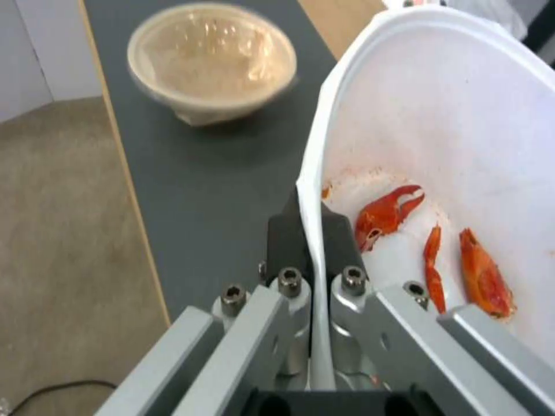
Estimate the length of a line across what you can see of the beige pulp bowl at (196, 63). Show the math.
Physical size ≈ 21.4 cm
Edges: (132, 76), (292, 46)
Size in pixels = √((292 - 132)² + (76 - 46)²) = 163 px
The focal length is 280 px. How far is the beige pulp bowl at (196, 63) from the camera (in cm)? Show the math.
Distance from the camera = focal length · physical size / size in pixels = 280 · 21.4 / 163 = 36.8 cm
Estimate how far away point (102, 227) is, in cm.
100.9
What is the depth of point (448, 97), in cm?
18.2
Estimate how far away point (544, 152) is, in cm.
17.3
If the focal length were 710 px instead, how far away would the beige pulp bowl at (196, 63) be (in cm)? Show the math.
Distance from the camera = focal length · physical size / size in pixels = 710 · 21.4 / 163 = 93.2 cm
